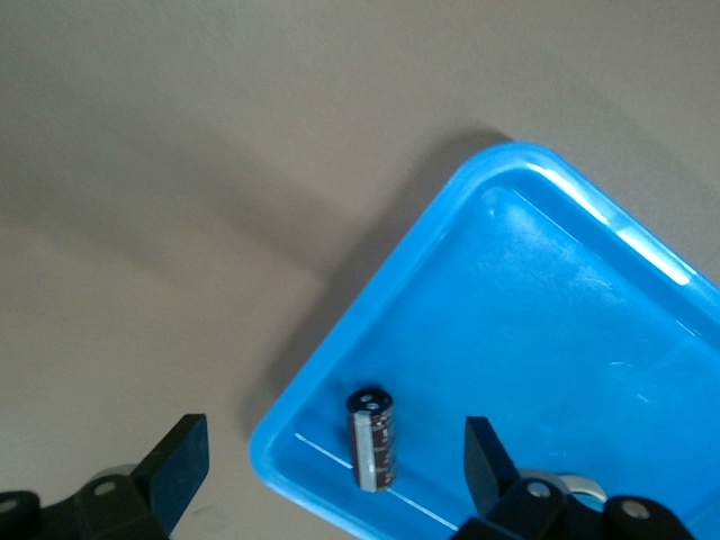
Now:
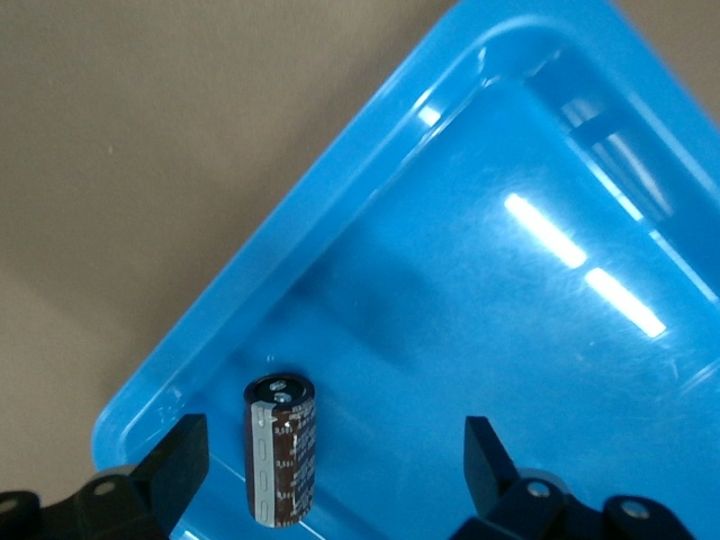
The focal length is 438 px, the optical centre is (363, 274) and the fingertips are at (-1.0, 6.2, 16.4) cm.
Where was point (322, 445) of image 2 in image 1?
[400, 434]
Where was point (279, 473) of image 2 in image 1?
[377, 455]
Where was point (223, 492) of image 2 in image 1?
[333, 473]
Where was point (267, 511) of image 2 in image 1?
[369, 481]
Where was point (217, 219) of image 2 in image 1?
[314, 295]
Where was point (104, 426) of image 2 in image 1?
[255, 442]
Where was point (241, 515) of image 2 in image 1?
[350, 486]
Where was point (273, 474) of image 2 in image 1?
[373, 456]
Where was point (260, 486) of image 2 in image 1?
[363, 466]
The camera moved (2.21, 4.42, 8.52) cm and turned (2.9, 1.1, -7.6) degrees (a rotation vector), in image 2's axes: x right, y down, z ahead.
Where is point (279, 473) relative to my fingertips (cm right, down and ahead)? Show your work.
In image 1: (377, 455)
Lens distortion: small
With the camera's turn undone = (377, 455) rotated by (-2.9, -1.1, 7.6) degrees = (343, 481)
Disparity in x = 343 - 279 = 64 px
Pixels from centre = 343 - 363 = -20 px
Depth = (focal length × move right - pixels from centre × move ahead) / disparity = (438 × 2.21 - (-20) × 8.52) / 64 = (967.98 - (-170.4)) / 64 = 1138.38 / 64 = 17.8 cm
Right of the camera = (x - centre x) × depth / focal length = (279 - 363) × 17.8 / 438 = -3.4 cm
Down from the camera = (y - centre y) × depth / focal length = (473 - 274) × 17.8 / 438 = 8.1 cm
From the fingertips = (right, down, depth) - fingertips = (-3.4, 8.1, 17.8) - (-1.0, 6.2, 16.4) = (-2.4, 1.9, 1.4) cm
Between the fingers? no
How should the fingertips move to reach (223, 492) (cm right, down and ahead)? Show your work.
In image 1: (333, 473)
Lens distortion: small
With the camera's turn undone = (333, 473) rotated by (-2.9, -1.1, 7.6) degrees = (295, 494)
Disparity in x = 295 - 223 = 72 px
Pixels from centre = 295 - 363 = -68 px
Depth = (focal length × move right - pixels from centre × move ahead) / disparity = (438 × 2.21 - (-68) × 8.52) / 72 = (967.98 - (-579.36)) / 72 = 1547.34 / 72 = 21.5 cm
Right of the camera ≈ -7.0 cm
Down from the camera ≈ 10.8 cm
From the fingertips = (right, down, depth) - fingertips = (-7.0, 10.8, 21.5) - (-1.0, 6.2, 16.4) = (-6.0, 4.6, 5.1) cm
Between the fingers? no
